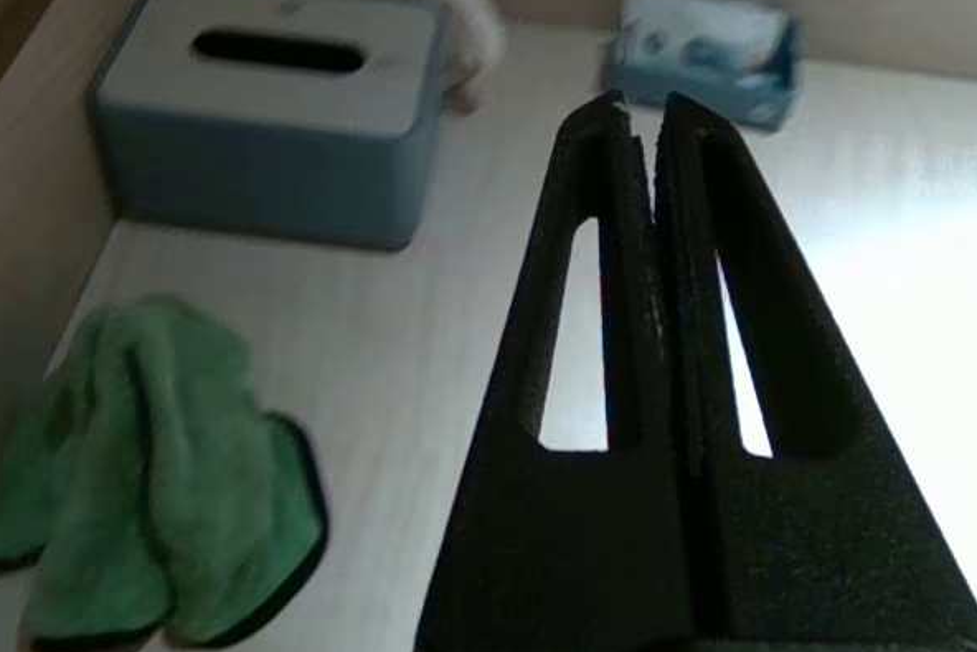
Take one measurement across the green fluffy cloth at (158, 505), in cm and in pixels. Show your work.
Real size ≈ 14.6 cm
Edge pixels: (21, 415), (291, 593)
Size in pixels = √((291 − 21)² + (593 − 415)²) = 323 px
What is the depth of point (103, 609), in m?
0.418
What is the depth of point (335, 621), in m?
0.449
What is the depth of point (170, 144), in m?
0.533
